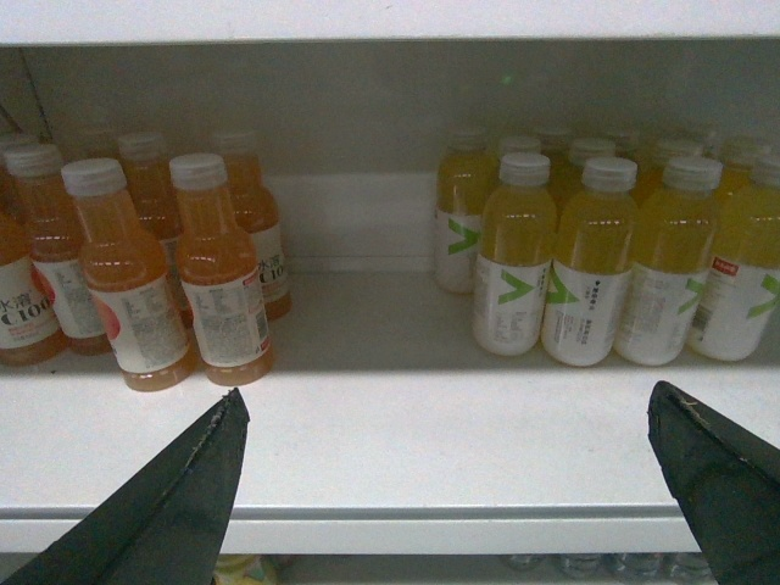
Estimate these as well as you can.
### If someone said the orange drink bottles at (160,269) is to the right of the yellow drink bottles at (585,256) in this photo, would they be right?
no

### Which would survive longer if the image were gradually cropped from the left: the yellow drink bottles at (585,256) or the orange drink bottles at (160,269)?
the yellow drink bottles

